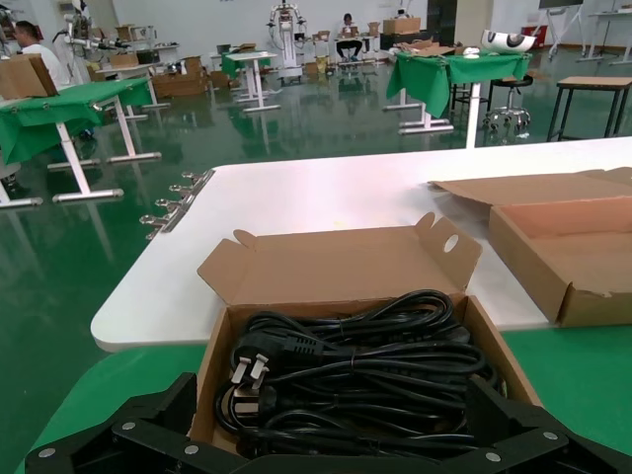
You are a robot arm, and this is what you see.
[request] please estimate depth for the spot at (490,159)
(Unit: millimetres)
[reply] 759 millimetres
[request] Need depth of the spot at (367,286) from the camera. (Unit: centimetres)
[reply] 39.5 centimetres
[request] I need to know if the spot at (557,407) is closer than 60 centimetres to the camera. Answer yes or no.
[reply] yes
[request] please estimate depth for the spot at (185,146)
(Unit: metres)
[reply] 3.676 metres
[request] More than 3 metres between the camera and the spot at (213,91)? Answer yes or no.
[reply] yes
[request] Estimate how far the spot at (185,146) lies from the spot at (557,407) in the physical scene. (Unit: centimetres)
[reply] 378.8 centimetres
